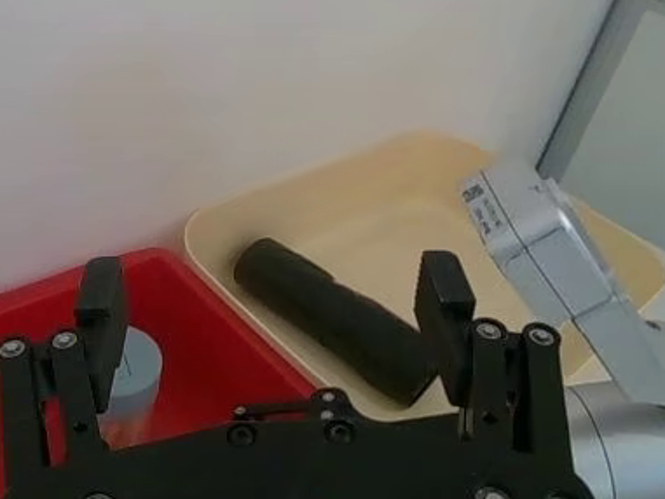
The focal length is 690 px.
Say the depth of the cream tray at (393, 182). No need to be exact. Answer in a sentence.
The photo places the cream tray at (393, 182) at a depth of 687 millimeters.
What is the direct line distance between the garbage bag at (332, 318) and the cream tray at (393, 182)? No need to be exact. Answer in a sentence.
The actual distance between the garbage bag at (332, 318) and the cream tray at (393, 182) is close to 221 millimeters.
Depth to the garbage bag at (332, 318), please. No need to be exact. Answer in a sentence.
Seen from the camera, the garbage bag at (332, 318) lies at a depth of 510 millimeters.
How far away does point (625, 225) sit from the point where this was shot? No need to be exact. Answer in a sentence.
Point (625, 225) appears at a camera distance of 949 millimeters.
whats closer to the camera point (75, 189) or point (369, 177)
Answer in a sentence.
When point (75, 189) and point (369, 177) are compared by distance to the camera, the closer is point (75, 189).
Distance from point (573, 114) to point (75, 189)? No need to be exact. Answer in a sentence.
The actual distance between point (75, 189) and point (573, 114) is close to 730 millimeters.
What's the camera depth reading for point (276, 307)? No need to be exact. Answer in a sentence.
Point (276, 307) appears at a camera distance of 536 millimeters.
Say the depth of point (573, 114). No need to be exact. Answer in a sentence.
Relative to the camera, point (573, 114) sits at a depth of 937 millimeters.
